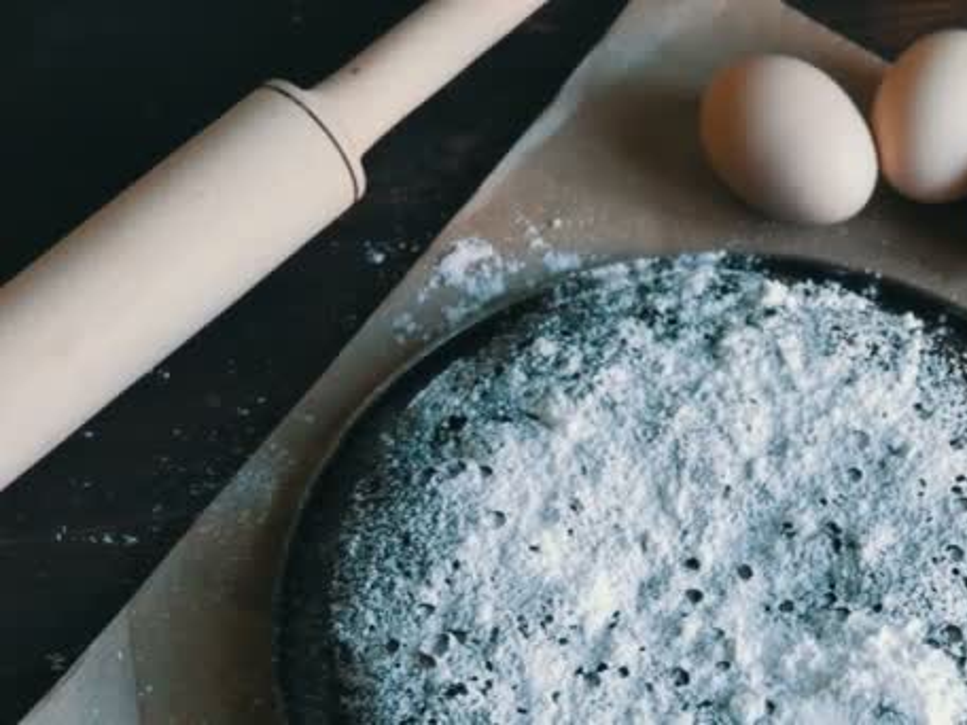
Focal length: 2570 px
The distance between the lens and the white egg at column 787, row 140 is 737 mm.
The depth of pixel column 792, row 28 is 807 mm.
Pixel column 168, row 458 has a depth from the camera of 742 mm.
